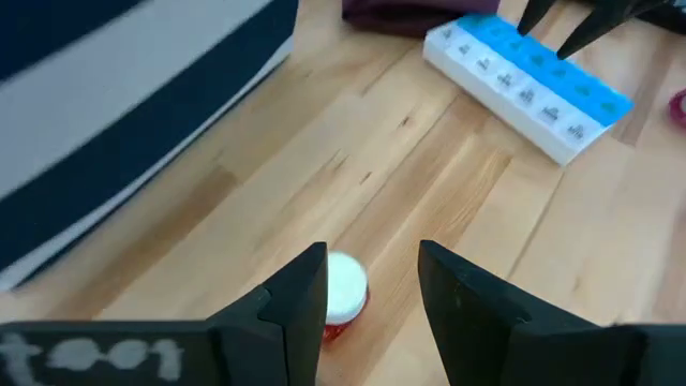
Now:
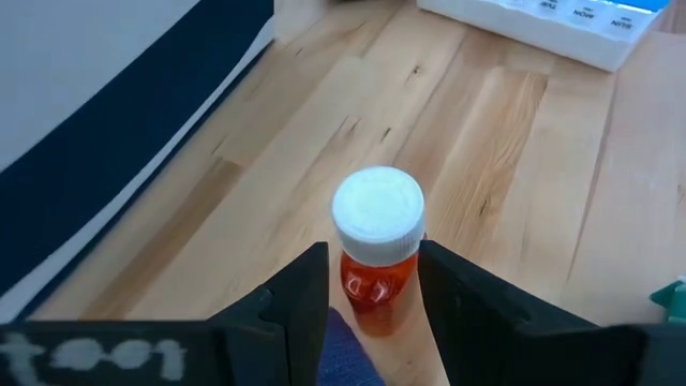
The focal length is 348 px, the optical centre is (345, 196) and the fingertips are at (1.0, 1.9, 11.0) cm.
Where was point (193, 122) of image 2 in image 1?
[203, 128]
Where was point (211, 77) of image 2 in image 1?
[227, 91]
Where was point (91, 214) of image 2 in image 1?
[92, 206]
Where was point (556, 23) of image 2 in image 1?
[527, 115]
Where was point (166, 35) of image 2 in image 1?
[196, 62]
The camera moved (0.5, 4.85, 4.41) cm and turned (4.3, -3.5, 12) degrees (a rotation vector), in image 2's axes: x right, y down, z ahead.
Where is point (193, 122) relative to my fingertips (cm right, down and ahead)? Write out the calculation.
Same point in image 1: (203, 128)
Lens distortion: small
Without the rotation = (203, 128) rotated by (-4.3, 3.5, -12) degrees = (220, 184)
Disparity in y = 184 - 122 = 62 px
Pixels from centre = 184 - 196 = -12 px
Depth = (focal length · move down - pixels from centre · move ahead) / disparity = (348 · 4.85 - (-12) · 4.41) / 62 = (1687.8 - (-52.92)) / 62 = 1740.72 / 62 = 28.1 cm
Right of the camera = (x - centre x) · depth / focal length = (193 - 345) · 28.1 / 348 = -12.3 cm
Down from the camera = (y - centre y) · depth / focal length = (122 - 196) · 28.1 / 348 = -6.0 cm
Offset = (right, down, depth) - fingertips = (-12.3, -6.0, 28.1) - (1.0, 1.9, 11.0) = (-13.3, -7.9, 17.1) cm
Would the fingertips close on that exact spot? no
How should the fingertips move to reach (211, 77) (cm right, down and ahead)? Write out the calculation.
Same point in image 1: (227, 91)
Lens distortion: small
Without the rotation = (227, 91) rotated by (-4.3, 3.5, -12) degrees = (236, 144)
Disparity in y = 144 - 77 = 67 px
Pixels from centre = 144 - 196 = -52 px
Depth = (focal length · move down - pixels from centre · move ahead) / disparity = (348 · 4.85 - (-52) · 4.41) / 67 = (1687.8 - (-229.32)) / 67 = 1917.12 / 67 = 28.6 cm
Right of the camera = (x - centre x) · depth / focal length = (211 - 345) · 28.6 / 348 = -11.0 cm
Down from the camera = (y - centre y) · depth / focal length = (77 - 196) · 28.6 / 348 = -9.8 cm
Offset = (right, down, depth) - fingertips = (-11.0, -9.8, 28.6) - (1.0, 1.9, 11.0) = (-12.0, -11.7, 17.6) cm
Would the fingertips close on that exact spot? no
